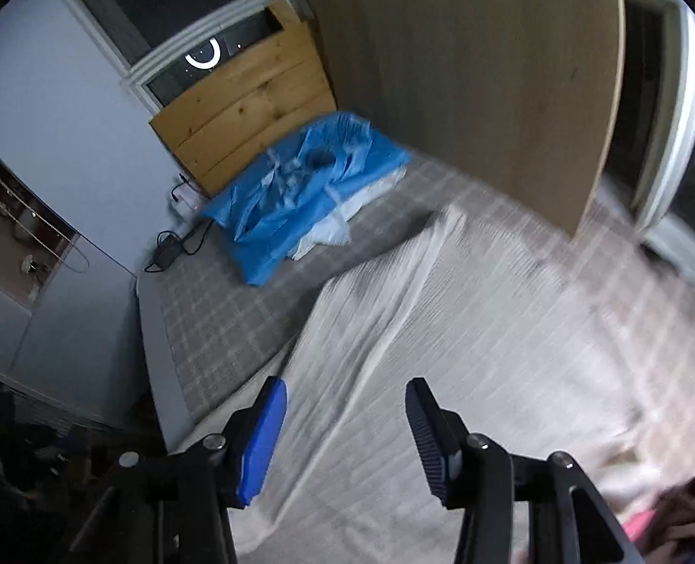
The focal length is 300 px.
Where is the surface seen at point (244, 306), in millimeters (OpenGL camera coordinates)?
(-158, -36, -445)

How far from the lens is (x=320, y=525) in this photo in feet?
0.800

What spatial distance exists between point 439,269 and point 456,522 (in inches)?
11.29

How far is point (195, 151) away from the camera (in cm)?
51.3

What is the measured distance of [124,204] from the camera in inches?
20.33

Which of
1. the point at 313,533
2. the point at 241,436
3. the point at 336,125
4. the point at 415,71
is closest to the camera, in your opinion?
the point at 241,436

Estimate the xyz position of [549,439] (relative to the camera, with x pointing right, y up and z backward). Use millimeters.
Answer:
(199, -148, -216)

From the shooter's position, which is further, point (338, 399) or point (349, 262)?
point (349, 262)

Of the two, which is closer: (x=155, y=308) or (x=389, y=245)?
(x=389, y=245)

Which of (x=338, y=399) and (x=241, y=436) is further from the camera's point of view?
(x=338, y=399)

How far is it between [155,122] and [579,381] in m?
0.769

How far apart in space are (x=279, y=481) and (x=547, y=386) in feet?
1.025

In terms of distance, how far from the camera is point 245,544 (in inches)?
9.78

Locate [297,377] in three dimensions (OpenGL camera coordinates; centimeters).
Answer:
(-6.0, -11.5, -34.8)

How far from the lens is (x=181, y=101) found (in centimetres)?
44.3

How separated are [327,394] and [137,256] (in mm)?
584

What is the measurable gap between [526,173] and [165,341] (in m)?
0.638

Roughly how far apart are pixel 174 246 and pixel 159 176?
0.162 m

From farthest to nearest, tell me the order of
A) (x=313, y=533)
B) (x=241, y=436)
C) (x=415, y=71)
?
(x=415, y=71)
(x=313, y=533)
(x=241, y=436)

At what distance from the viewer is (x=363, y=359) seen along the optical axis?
333mm

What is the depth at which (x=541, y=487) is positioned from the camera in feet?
0.193

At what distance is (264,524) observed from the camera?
26.0cm

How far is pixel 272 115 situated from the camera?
1.781 feet
